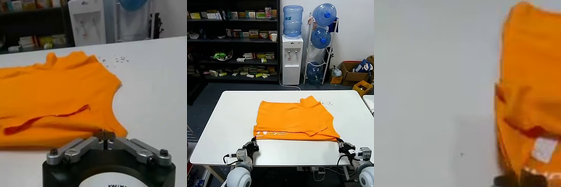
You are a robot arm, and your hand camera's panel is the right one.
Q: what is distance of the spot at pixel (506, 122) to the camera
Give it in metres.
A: 0.274
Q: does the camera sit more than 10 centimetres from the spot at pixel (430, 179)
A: Yes.
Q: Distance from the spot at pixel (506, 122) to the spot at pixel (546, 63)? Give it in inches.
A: 4.4
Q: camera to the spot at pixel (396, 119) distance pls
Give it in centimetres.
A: 27.8
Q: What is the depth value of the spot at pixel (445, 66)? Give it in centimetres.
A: 34.9
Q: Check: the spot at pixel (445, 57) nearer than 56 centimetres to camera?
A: Yes.
